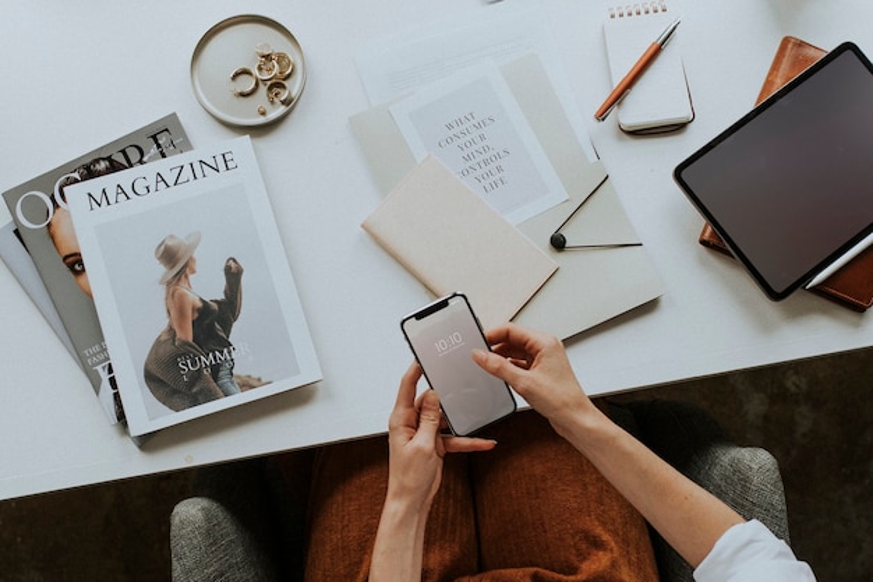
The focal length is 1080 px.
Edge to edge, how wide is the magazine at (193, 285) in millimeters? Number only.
211
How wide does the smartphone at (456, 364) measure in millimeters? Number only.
74
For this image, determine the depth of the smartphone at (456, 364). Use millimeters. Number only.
1130
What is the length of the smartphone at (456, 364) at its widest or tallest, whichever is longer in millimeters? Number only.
141
